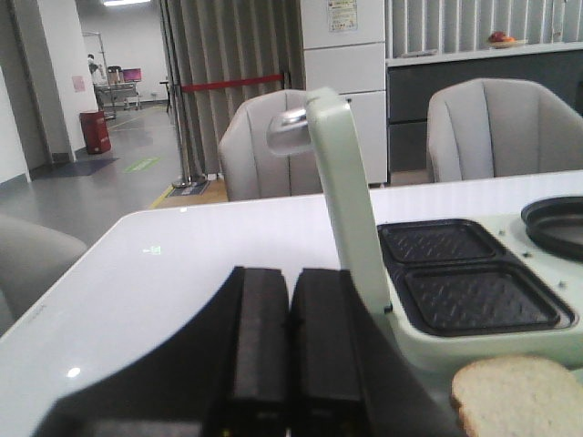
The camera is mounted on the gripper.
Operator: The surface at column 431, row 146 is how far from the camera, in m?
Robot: Depth: 1.300 metres.
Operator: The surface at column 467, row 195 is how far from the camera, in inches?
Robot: 33.9 inches.
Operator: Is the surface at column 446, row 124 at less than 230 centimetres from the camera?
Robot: yes
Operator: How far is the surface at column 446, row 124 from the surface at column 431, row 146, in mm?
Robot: roughly 99 millimetres
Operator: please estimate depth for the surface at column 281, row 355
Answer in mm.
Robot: Estimated at 84 millimetres.
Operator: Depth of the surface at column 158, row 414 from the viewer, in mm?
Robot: 62 millimetres, roughly.
